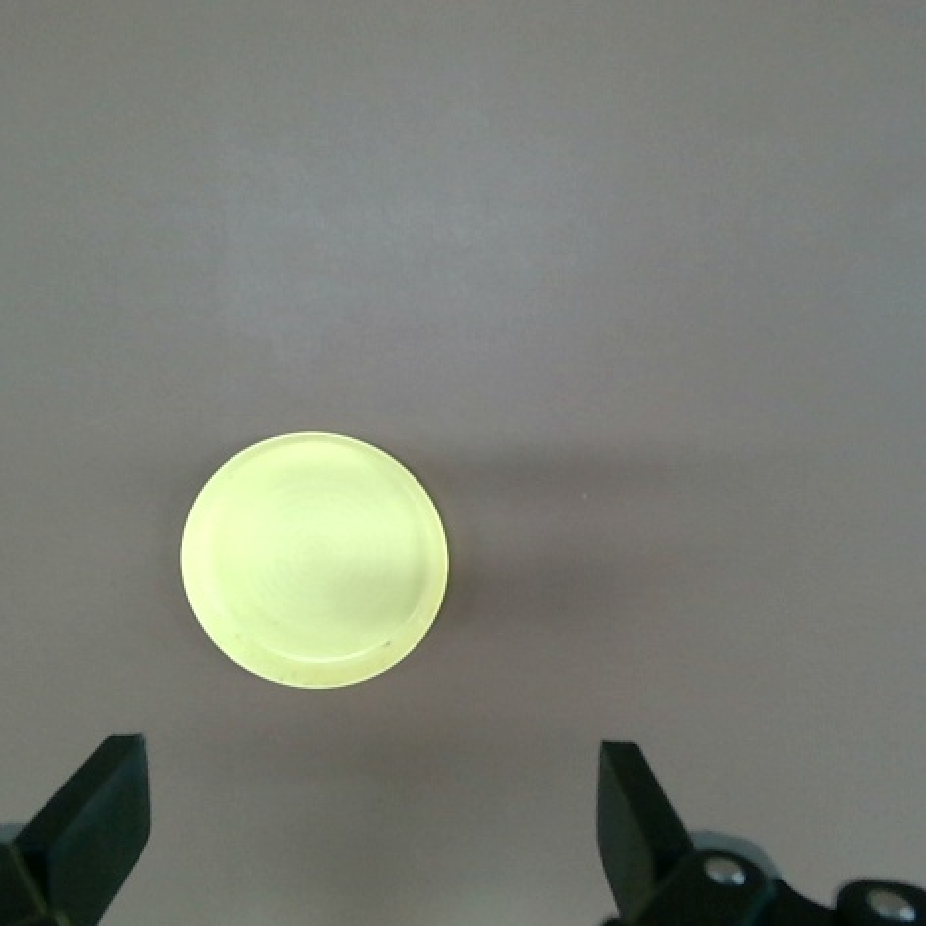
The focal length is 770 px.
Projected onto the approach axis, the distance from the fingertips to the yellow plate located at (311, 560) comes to 38.5 centimeters.
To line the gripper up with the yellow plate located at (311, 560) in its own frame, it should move 7.1 centimeters to the left and 4.5 centimeters down.
